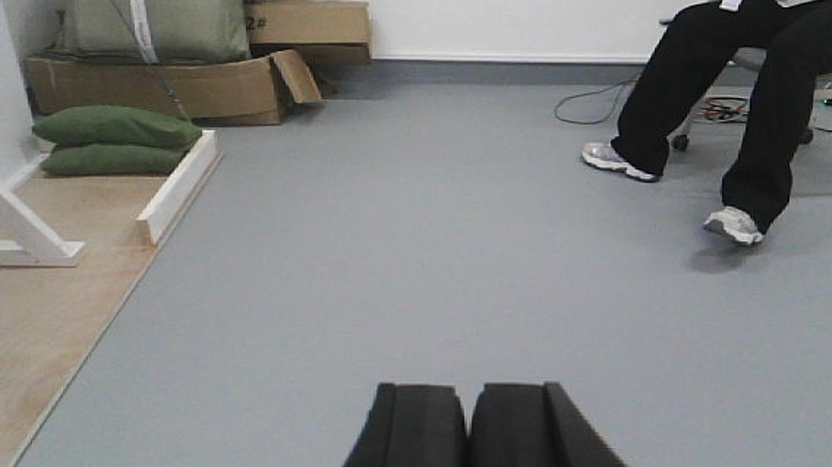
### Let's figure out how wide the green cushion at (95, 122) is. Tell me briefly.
Just about 12 cm.

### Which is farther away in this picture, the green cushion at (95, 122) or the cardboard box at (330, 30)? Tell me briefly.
The cardboard box.

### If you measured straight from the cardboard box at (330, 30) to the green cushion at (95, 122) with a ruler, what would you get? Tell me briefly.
roughly 99 cm

